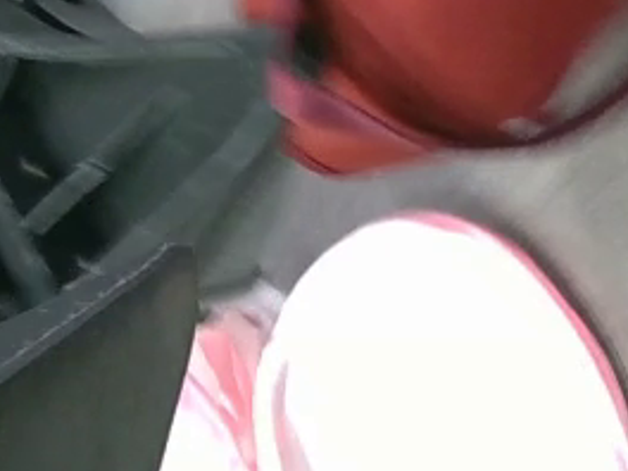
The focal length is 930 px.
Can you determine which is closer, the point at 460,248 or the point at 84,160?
the point at 84,160

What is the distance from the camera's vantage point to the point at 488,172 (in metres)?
0.263

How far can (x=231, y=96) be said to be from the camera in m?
0.191

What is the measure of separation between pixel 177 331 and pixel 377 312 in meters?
0.162

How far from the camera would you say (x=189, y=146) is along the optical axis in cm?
20.0

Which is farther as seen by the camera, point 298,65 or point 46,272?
point 46,272

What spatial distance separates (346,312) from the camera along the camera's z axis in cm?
31.2

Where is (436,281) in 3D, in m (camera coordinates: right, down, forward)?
(0.037, 0.014, 0.280)

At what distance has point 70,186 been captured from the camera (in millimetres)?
212

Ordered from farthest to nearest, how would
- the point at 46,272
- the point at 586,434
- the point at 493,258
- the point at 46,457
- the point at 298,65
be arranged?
the point at 493,258 > the point at 586,434 > the point at 46,272 > the point at 298,65 > the point at 46,457

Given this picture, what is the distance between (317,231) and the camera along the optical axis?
1.305ft

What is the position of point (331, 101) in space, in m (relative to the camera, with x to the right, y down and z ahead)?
(0.004, -0.025, 0.175)

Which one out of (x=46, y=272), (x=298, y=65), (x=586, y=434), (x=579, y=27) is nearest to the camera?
(x=579, y=27)

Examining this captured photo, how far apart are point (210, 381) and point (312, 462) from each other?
5.0cm

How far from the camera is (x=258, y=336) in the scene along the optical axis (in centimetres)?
36.7

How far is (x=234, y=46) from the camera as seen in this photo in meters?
0.188

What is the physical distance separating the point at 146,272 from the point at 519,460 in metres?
0.167

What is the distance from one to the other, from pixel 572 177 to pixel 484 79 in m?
0.076

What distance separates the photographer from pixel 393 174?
322 millimetres

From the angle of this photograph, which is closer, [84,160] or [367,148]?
[367,148]

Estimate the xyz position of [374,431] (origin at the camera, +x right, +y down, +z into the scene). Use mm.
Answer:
(21, 65, 317)

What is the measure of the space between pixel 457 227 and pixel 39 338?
0.173 meters

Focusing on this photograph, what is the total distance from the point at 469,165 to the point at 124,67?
0.109 meters
